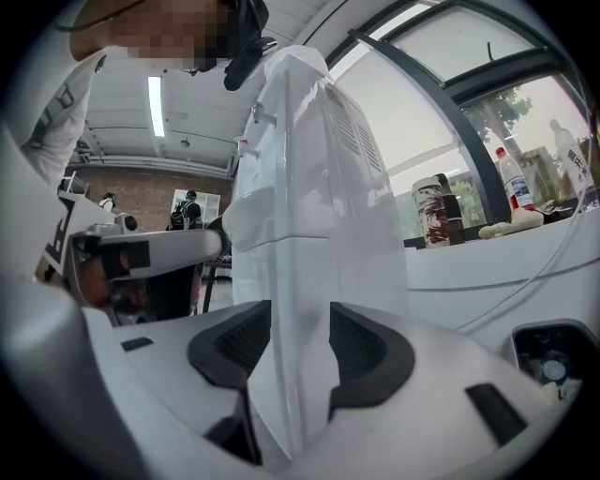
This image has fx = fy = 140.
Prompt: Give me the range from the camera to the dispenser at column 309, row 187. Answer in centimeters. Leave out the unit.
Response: 12.8

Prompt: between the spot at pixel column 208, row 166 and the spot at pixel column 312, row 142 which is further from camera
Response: spot at pixel column 208, row 166

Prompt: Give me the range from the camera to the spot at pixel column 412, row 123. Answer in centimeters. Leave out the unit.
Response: 50.3

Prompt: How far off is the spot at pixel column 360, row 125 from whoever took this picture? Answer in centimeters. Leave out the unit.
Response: 27.0

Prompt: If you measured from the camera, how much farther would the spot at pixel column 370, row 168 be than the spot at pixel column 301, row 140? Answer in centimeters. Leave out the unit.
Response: 9.6

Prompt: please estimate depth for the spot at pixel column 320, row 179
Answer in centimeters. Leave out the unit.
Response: 13.9

